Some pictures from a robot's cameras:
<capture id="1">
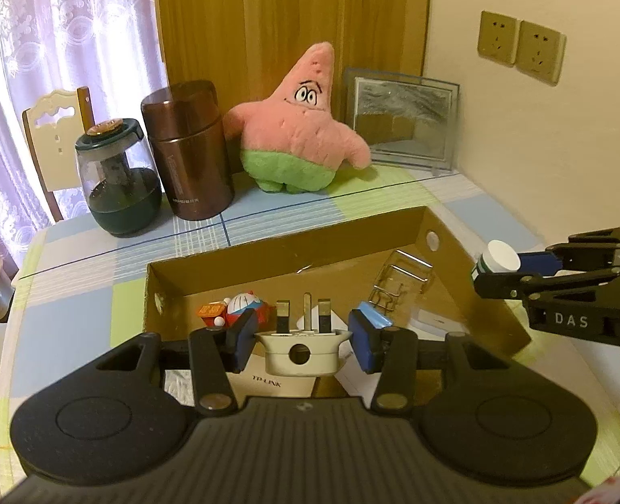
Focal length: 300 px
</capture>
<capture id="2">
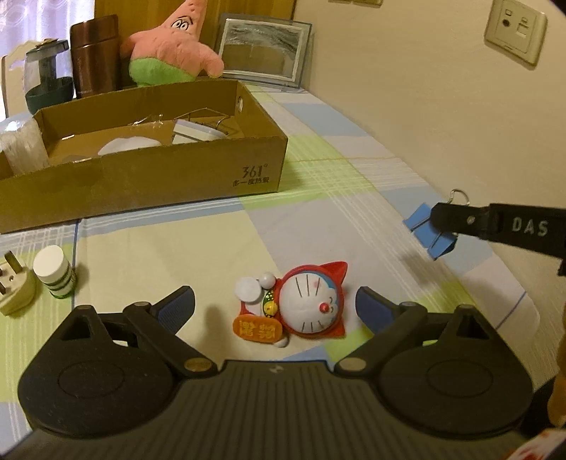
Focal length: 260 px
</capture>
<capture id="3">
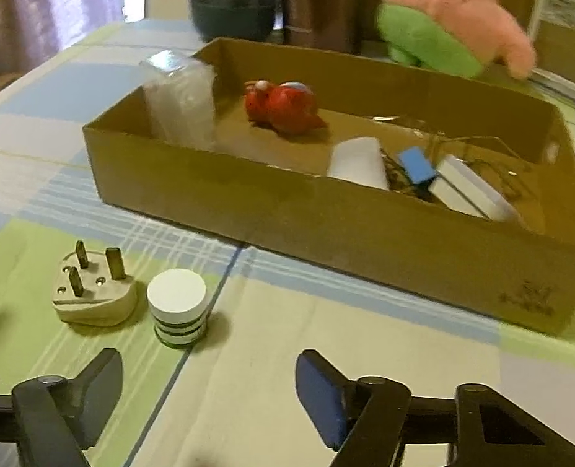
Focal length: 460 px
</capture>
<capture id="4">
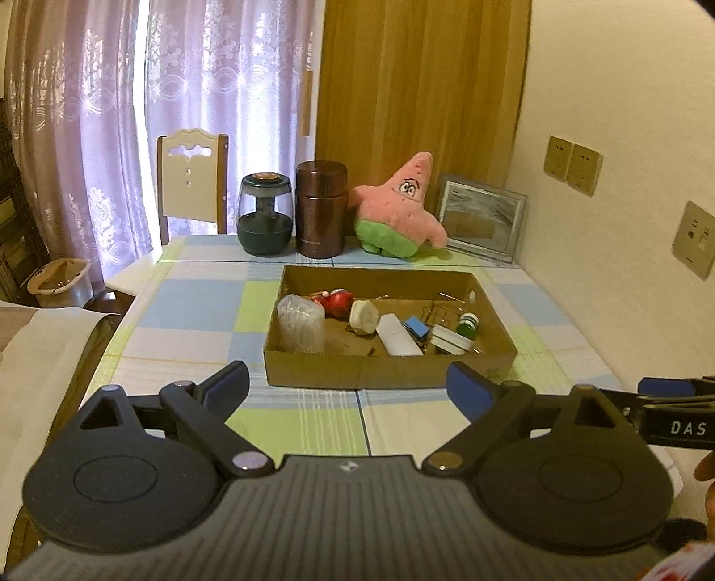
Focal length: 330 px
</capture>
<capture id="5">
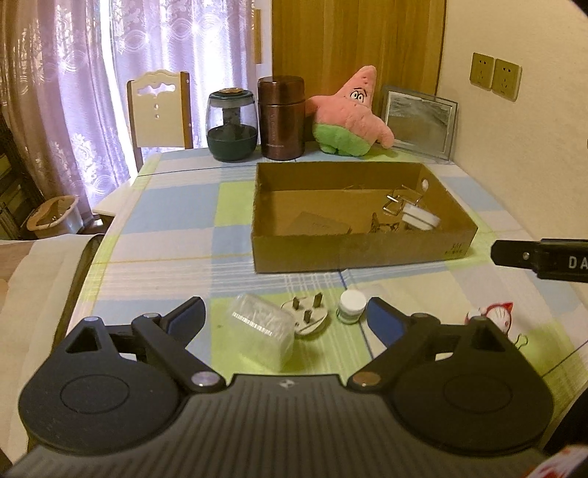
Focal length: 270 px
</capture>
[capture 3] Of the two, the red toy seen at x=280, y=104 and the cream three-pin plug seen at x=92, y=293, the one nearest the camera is the cream three-pin plug.
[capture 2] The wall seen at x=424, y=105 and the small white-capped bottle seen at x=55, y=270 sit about 48.2 cm from each other.
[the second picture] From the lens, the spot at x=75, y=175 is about 17.5 cm away.
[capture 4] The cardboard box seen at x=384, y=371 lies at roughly 40.0 cm from the camera.
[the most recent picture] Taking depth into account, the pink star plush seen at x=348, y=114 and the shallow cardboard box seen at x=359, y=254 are 37.3 cm apart.
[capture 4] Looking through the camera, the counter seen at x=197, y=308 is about 52.5 cm away.
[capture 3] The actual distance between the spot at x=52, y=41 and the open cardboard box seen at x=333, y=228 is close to 187.6 cm.
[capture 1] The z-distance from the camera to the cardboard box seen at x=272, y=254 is 32.8 cm.
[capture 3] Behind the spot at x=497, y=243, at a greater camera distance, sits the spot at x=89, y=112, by 20.6 cm.
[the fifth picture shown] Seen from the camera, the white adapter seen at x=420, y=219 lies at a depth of 38.0 cm.
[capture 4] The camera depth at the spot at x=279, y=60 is 121.2 cm.
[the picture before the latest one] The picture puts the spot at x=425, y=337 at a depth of 49.6 cm.
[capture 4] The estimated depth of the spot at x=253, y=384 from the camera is 41.2 cm.
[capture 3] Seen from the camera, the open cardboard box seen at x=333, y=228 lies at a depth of 25.9 cm.
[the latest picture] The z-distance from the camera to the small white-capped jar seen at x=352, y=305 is 29.3 cm.
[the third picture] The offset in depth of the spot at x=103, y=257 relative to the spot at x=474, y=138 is -14.5 cm.
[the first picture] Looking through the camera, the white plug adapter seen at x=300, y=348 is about 13.3 cm away.
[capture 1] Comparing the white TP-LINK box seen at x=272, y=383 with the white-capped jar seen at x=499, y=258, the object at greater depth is the white TP-LINK box.
